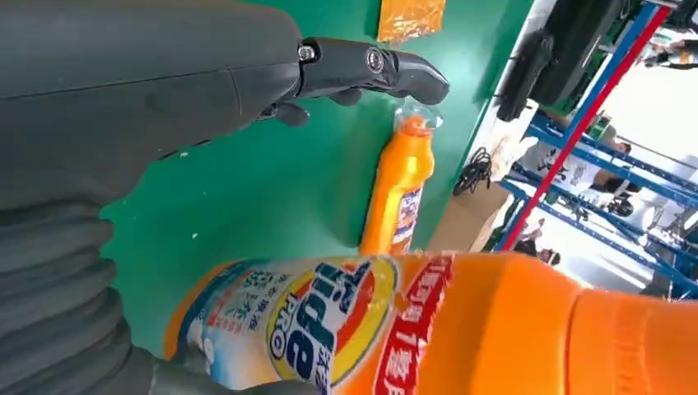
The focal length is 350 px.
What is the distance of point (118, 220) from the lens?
9.18 inches

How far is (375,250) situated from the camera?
1.701ft

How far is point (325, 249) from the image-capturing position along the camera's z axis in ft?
1.616

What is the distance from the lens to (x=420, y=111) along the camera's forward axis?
42.5 cm

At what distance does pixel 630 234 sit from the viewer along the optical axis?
2.090 m
